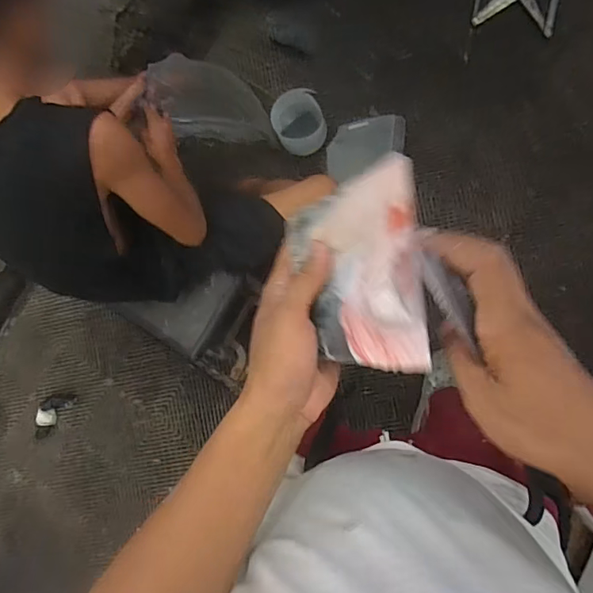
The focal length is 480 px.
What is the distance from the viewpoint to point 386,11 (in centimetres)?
145.8

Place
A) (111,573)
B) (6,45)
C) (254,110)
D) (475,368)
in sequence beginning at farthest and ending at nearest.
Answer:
(254,110), (6,45), (111,573), (475,368)

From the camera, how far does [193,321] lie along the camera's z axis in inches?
47.08

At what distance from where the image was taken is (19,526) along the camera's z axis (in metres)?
1.564

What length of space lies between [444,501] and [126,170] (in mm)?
687

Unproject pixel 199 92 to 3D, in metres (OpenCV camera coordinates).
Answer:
(-0.264, -0.556, 1.309)

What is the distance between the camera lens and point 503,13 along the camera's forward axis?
1.403 metres

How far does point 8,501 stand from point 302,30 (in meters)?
1.804

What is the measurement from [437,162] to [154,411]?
1178 millimetres

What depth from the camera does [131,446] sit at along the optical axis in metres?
1.574

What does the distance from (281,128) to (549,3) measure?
0.844 m

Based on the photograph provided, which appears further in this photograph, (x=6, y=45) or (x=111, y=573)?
(x=6, y=45)

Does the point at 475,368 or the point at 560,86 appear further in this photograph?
the point at 560,86

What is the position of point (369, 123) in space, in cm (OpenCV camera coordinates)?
(21.4, -50.6, 140.4)

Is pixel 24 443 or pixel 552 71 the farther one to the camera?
pixel 24 443

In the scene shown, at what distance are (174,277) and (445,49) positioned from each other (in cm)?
108.3

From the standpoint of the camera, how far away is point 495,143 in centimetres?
133.2

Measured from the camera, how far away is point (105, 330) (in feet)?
5.077

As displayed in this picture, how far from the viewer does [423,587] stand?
0.284m

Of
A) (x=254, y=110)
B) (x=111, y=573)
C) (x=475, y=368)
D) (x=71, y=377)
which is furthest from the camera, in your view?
(x=71, y=377)

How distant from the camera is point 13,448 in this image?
156.7 centimetres

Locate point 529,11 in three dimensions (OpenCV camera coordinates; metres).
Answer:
(0.669, -0.817, 1.379)

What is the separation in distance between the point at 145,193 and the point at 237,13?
103.6 cm
